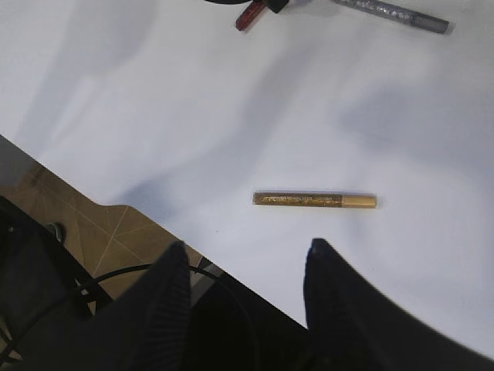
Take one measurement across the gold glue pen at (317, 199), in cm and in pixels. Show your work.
Real span ≈ 13.0 cm
Opposite edges: (253, 198), (376, 201)
Span in the image = √((376 - 253)² + (201 - 198)²) = 123 px
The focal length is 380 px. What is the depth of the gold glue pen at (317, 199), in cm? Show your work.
Distance from the camera = focal length × real span / span in the image = 380 × 13.0 / 123 = 40.2 cm
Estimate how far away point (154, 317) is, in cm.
8.0
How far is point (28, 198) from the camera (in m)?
1.671
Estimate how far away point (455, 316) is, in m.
0.349
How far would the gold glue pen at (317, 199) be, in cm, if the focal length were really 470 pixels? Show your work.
Distance from the camera = focal length × real span / span in the image = 470 × 13.0 / 123 = 49.7 cm
